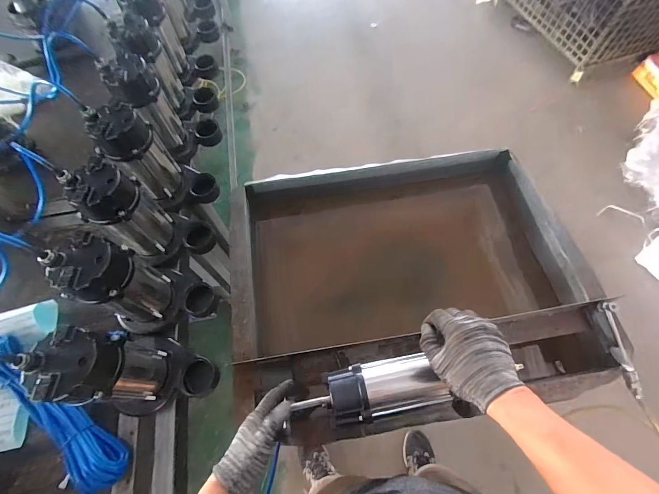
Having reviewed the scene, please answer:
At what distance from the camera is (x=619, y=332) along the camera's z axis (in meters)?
0.613

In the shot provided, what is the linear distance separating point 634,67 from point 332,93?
185.4 cm

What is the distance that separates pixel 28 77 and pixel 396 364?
1214mm

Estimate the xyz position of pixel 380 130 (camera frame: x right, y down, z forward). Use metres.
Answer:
(0.295, -0.678, 1.899)

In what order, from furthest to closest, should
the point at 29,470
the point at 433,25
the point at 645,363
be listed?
the point at 433,25 → the point at 645,363 → the point at 29,470

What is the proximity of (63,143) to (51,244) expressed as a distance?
1.203 ft

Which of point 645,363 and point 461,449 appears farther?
point 645,363

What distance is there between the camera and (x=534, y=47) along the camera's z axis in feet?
6.989

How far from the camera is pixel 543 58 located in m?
2.096

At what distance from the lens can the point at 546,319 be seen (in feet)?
2.127

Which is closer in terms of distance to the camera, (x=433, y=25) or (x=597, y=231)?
(x=597, y=231)

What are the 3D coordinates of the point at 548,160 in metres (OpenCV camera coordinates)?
(1.382, -0.548, 2.055)

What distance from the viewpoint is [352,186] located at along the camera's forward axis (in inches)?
36.94

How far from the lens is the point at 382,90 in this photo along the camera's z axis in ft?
6.788

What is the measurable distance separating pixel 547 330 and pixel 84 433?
0.866 m

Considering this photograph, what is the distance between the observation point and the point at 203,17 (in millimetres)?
1089

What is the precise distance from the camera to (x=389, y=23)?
2.357m

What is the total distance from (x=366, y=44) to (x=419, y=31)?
1.295 feet

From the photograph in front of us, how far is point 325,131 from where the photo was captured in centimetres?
195.5

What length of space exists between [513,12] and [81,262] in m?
2.814

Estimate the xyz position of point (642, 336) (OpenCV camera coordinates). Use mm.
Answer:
(1534, 438, 1594)

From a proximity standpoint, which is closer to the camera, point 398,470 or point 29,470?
point 29,470

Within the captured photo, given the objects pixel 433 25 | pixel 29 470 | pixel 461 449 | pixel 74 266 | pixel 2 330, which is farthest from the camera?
pixel 433 25
